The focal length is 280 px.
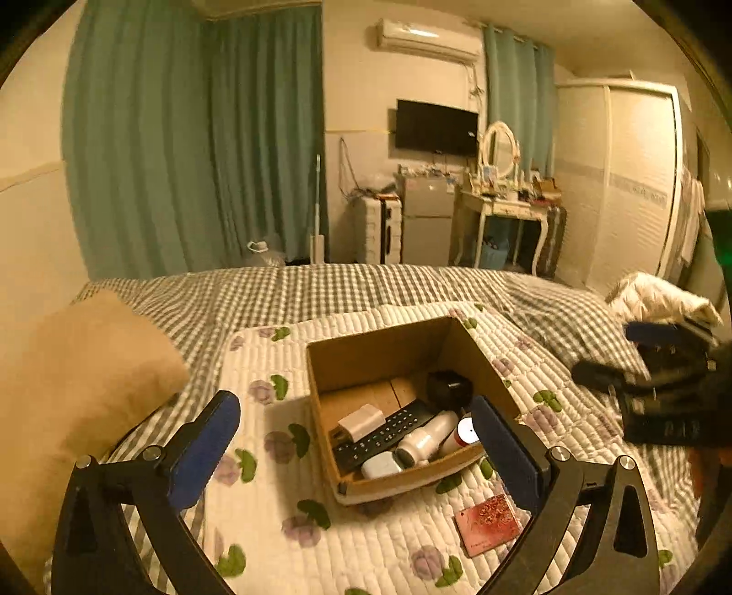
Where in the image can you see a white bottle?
[426,441]

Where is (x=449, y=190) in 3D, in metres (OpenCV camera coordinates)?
(0.704, -0.915, 1.878)

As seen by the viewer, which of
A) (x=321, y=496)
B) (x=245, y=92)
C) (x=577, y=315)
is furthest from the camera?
(x=245, y=92)

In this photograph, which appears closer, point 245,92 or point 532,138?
point 245,92

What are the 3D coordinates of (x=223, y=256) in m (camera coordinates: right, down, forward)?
(-1.117, -0.483, 2.180)

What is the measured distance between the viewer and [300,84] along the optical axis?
165.0cm

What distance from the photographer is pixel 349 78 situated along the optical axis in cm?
165.0

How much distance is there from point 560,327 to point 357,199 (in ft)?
6.112

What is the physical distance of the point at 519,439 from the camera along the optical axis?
72mm

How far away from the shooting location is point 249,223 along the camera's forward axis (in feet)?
7.218

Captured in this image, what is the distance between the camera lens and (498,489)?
281 millimetres

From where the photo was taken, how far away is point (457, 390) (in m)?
0.356

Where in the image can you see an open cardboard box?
(320,366)

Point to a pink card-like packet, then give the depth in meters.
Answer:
(487, 524), 0.244 meters

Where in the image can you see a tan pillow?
(78, 389)

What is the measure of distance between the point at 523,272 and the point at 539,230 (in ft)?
1.467

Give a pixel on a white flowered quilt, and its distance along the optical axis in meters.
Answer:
(366, 549), 0.232 meters

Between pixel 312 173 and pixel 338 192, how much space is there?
27.0 cm

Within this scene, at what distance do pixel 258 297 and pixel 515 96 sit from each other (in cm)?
275.6

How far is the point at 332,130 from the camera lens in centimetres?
188.3

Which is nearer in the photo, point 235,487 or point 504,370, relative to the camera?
point 235,487

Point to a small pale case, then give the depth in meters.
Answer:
(382, 464), 0.308 meters

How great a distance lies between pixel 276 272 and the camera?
2.234 feet
